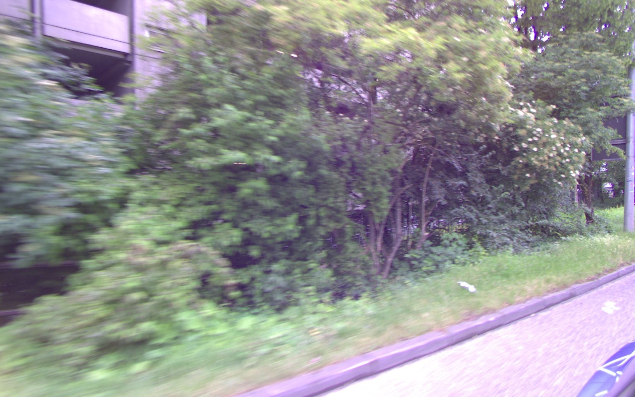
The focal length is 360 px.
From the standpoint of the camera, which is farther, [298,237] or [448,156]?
[448,156]

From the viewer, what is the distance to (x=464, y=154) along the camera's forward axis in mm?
7875

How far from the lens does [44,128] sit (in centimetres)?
466

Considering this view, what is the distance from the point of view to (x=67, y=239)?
13.8ft

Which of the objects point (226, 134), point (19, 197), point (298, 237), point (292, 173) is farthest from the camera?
point (298, 237)

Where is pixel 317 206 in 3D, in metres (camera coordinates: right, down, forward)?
(0.00, 0.13, 6.74)

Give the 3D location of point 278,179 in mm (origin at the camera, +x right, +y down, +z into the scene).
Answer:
(-665, -313, 6228)

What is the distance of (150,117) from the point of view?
5508 mm

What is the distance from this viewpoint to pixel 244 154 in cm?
435

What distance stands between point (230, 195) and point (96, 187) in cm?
178

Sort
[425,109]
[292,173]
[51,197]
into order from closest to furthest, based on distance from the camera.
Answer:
[51,197]
[292,173]
[425,109]

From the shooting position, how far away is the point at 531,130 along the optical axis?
863 cm

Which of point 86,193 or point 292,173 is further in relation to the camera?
point 292,173

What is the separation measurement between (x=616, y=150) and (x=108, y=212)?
1572cm

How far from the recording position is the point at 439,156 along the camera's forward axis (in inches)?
329

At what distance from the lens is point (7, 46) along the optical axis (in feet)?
9.61

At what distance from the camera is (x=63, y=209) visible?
3874 mm

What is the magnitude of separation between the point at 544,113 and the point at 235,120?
294 inches

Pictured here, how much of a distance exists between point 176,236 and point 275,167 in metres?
1.80

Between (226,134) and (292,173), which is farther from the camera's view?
(292,173)

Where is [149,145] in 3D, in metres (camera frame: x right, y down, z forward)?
(-2.68, -0.82, 5.80)

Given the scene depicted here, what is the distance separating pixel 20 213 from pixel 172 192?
5.40ft

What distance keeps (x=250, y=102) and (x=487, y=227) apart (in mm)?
6218
